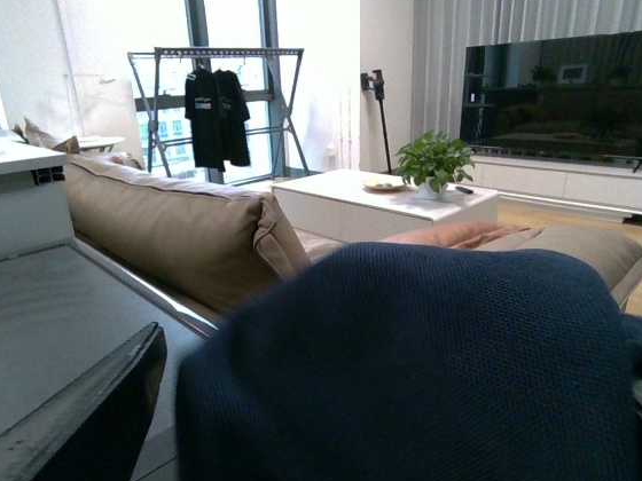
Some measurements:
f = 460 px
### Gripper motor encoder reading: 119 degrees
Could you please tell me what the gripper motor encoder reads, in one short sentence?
The gripper motor encoder reads 119 degrees.

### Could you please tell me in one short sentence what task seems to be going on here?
The gripper seems to be handling a piece of dark blue fabric in a living room.

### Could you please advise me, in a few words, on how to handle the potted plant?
Hold the pot, not the leaves.

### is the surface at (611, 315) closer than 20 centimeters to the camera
yes

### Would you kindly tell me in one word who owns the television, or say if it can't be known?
Unknown

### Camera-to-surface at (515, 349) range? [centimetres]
7.5 centimeters

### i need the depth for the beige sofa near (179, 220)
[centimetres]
70.5 centimeters

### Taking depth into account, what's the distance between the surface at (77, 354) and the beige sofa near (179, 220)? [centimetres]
37.6 centimeters

